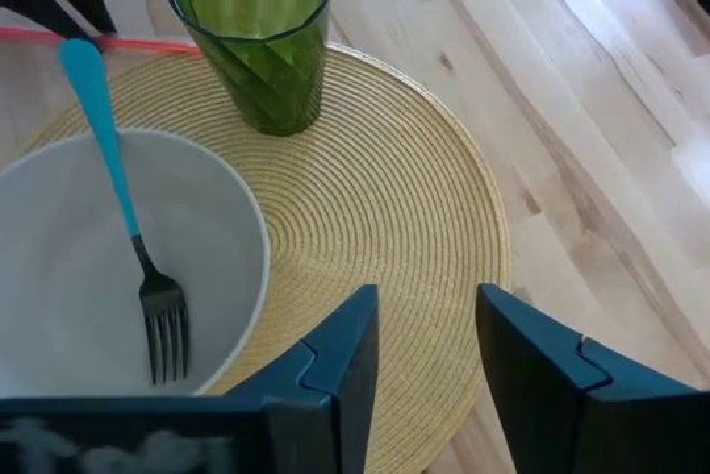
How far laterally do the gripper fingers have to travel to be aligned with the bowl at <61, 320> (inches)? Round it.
Laterally, the bowl at <61, 320> lies away from the gripper tips by 9 in to the left.
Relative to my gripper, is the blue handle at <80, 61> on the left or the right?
Relative to the gripper, the blue handle at <80, 61> is on the left.
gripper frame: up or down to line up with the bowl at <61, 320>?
In the gripper frame, the vertical direction toward the bowl at <61, 320> is down.
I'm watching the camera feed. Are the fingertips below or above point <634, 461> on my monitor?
In the photo, the fingertips are above point <634, 461>.
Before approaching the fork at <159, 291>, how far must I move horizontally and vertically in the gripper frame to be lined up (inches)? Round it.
To line the gripper up with the fork at <159, 291> in its own frame, it should move 6 in to the left and 3 in down.
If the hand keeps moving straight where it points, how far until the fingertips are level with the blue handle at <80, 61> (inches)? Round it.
The remaining forward travel before the fingers are even with the blue handle at <80, 61> is 6 in.
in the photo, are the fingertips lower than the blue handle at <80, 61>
Yes.
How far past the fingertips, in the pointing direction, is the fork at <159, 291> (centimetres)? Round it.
Only counting the approach direction, the fork at <159, 291> is forward of the fingertip plane by 15 cm.
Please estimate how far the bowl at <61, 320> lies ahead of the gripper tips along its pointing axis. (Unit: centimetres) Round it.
The forward offset of the bowl at <61, 320> from the gripper's fingertips along the tool axis is 14 cm.
